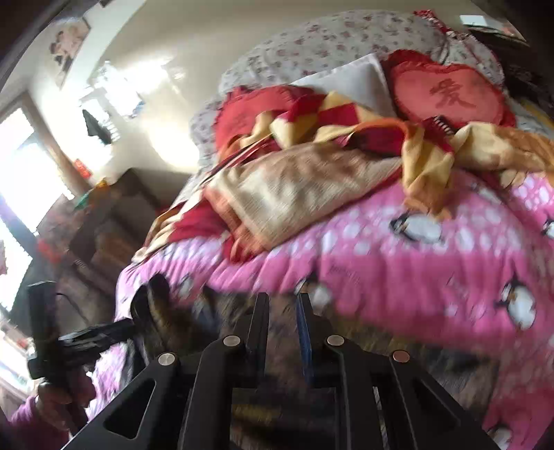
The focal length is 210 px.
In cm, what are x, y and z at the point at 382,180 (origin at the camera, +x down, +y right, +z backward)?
(-7.2, 11.6, -21.1)

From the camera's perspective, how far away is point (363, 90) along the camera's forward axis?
1.431 feet

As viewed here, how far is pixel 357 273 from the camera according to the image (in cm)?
16.9

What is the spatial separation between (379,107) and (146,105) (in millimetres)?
1302

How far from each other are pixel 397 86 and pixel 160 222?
30.37 inches

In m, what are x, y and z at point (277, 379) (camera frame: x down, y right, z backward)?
(0.100, -0.001, -0.137)

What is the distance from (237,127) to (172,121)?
810 mm

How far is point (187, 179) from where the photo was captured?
4.589 ft

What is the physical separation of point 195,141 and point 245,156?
56.2cm

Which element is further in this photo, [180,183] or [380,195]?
[180,183]

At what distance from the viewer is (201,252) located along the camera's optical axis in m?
0.303

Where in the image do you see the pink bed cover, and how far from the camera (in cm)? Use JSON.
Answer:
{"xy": [398, 270], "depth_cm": 15.4}

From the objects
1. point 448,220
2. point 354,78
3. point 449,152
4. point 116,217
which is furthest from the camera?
point 116,217

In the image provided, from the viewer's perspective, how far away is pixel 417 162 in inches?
7.24

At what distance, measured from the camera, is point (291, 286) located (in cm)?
19.3

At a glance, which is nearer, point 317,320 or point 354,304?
point 317,320

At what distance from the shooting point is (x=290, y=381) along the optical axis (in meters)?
0.131

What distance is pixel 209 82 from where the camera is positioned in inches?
31.70
